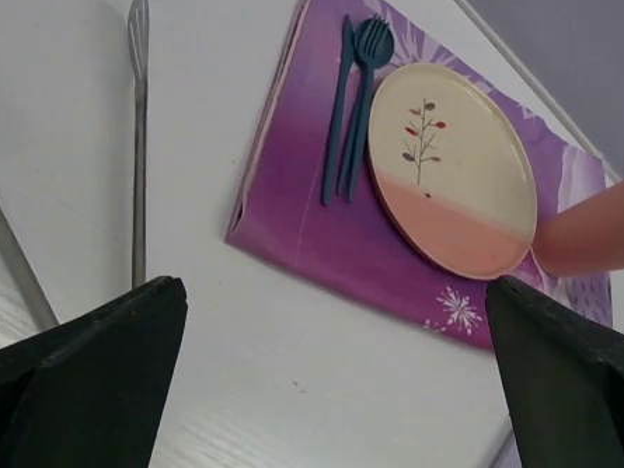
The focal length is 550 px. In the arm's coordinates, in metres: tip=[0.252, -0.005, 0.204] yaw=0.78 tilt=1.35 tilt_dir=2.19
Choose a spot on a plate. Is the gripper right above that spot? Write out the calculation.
Plate: pixel (452, 170)
Going straight down, the gripper lands at: (136, 377)
Gap right in the picture: about 0.244 m
Gap up in the picture: about 0.201 m
Picture right, in the arm's axes = (cos(yaw), sin(yaw)) = (cos(0.78), sin(0.78)) = (0.711, 0.703)
Picture up, in the arm's axes = (-sin(yaw), cos(yaw)) = (-0.703, 0.711)
Move = gap right * picture right + gap up * picture up = 0.244 * (0.711, 0.703) + 0.201 * (-0.703, 0.711) = (0.032, 0.314) m
Target = tip + move = (0.252, -0.005) + (0.032, 0.314) = (0.284, 0.309) m
Length of the move = sqrt(0.032^2 + 0.314^2) = 0.316 m
Lined up (within 0.02 m)? 0.316 >= 0.02, so no
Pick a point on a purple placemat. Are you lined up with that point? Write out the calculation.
Purple placemat: pixel (303, 229)
Going straight down, the gripper lands at: (136, 377)
Gap right in the picture: about 0.094 m
Gap up in the picture: about 0.108 m
Picture right, in the arm's axes = (cos(yaw), sin(yaw)) = (cos(0.78), sin(0.78)) = (0.711, 0.703)
Picture up, in the arm's axes = (-sin(yaw), cos(yaw)) = (-0.703, 0.711)
Move = gap right * picture right + gap up * picture up = 0.094 * (0.711, 0.703) + 0.108 * (-0.703, 0.711) = (-0.009, 0.143) m
Target = tip + move = (0.252, -0.005) + (-0.009, 0.143) = (0.243, 0.138) m
Length of the move = sqrt((-0.009)^2 + 0.143^2) = 0.143 m
Lined up (within 0.02 m)? 0.143 >= 0.02, so no
